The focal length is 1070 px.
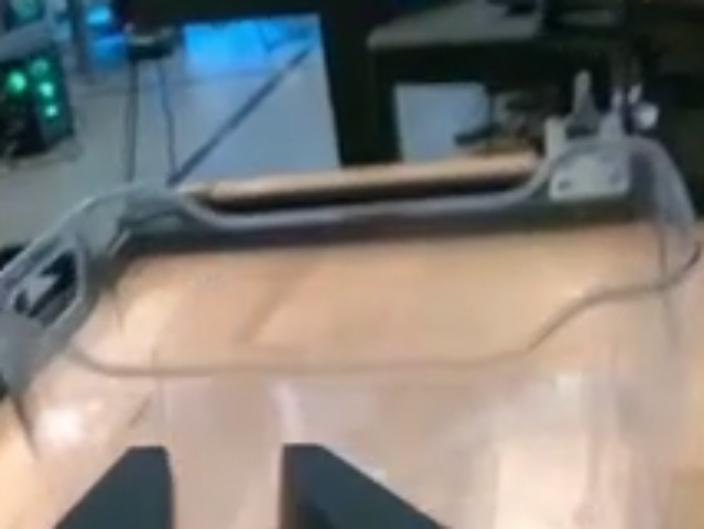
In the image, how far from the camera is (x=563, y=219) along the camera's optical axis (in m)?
0.688

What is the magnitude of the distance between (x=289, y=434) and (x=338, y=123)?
0.860 meters

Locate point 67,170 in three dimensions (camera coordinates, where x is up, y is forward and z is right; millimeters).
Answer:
(392, 4321, -1176)

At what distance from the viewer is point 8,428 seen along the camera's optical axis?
516mm

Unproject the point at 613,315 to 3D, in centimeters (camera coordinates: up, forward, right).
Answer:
(-1.6, 35.1, 7.7)

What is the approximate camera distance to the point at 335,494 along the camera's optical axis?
3.69 inches

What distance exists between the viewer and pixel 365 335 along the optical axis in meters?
0.576

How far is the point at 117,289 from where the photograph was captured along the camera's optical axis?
68.1 centimetres

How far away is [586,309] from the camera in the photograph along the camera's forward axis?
0.350 metres

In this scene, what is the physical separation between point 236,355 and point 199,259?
0.160m

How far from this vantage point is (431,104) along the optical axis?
1134 mm

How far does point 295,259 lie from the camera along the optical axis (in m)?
0.695

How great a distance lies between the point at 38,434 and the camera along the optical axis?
1.301 ft

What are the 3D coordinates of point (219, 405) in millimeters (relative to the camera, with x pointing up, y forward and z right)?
(-50, 376, -47)

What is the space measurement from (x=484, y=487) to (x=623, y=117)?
1.299 feet

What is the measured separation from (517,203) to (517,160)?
130mm
